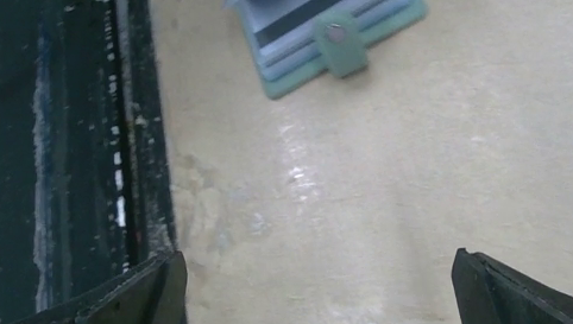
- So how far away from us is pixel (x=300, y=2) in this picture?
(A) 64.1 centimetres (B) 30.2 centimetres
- B
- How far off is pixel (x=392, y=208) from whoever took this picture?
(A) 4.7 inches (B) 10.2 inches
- B
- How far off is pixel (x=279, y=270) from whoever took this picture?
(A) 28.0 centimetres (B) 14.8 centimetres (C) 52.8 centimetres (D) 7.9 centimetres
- A
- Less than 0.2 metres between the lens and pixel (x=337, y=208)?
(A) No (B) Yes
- A
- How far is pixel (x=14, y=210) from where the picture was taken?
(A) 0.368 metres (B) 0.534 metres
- A
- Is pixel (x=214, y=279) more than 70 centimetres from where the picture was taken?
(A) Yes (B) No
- B
